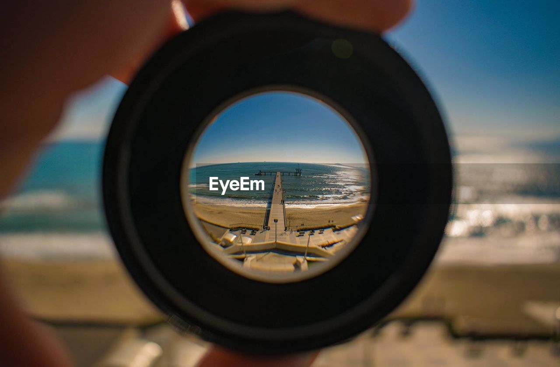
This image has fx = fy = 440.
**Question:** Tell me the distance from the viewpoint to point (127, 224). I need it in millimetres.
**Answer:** 79 millimetres.

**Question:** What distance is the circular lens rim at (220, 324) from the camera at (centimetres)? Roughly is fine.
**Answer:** 8 centimetres.

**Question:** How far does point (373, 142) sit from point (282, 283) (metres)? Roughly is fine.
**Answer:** 0.03 metres.

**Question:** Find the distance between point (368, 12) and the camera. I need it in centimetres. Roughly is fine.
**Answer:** 9 centimetres.

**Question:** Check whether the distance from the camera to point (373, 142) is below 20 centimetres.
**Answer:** Yes.

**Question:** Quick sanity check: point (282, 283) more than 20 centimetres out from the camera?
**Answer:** No.

